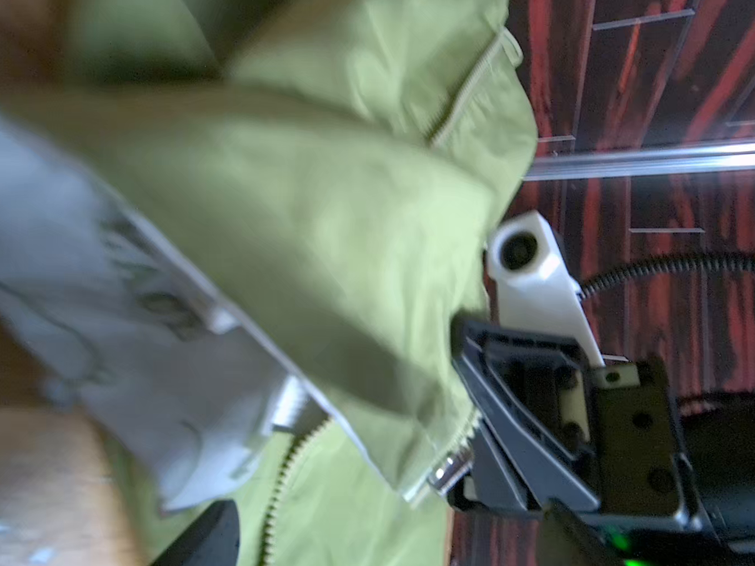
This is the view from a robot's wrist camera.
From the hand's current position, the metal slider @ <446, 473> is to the right.
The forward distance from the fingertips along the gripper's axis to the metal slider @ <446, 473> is 0.025m.
